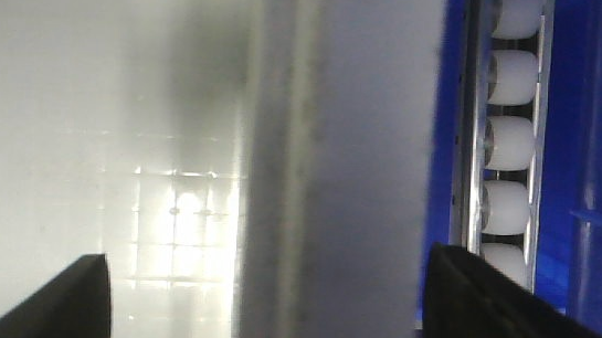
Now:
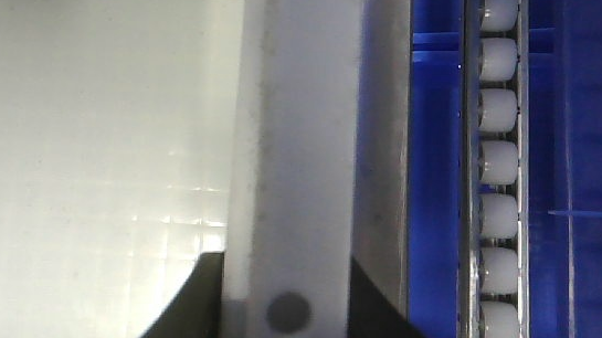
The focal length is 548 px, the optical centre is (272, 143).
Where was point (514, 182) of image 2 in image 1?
[526, 168]
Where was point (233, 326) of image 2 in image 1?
moved
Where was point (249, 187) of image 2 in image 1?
moved
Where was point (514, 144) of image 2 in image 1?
[529, 120]
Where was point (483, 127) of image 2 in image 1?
[494, 100]
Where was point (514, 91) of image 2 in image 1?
[533, 53]
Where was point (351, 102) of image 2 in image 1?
moved
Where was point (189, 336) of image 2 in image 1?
on the gripper
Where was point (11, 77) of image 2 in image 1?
out of view
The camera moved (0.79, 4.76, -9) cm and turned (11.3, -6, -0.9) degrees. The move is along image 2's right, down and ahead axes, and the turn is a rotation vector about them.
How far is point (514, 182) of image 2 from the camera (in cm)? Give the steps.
Same point in image 1: (526, 168)
Lens distortion: small
With the camera's turn undone = (526, 168) rotated by (-11.3, 6, 0.9) degrees = (608, 288)
Shift in y = 288 - 182 = 106 px
Pixels from centre = 288 - 143 = 145 px
Depth = (focal length × move down - pixels from centre × move ahead) / shift = (548 × 4.76 - 145 × (-9)) / 106 = (2608.48 - (-1305)) / 106 = 3913.48 / 106 = 36.9 cm
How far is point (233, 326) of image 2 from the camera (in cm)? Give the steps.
Same point in image 1: it moved, so can't triangulate
Estimated depth ≈ 8.6 cm
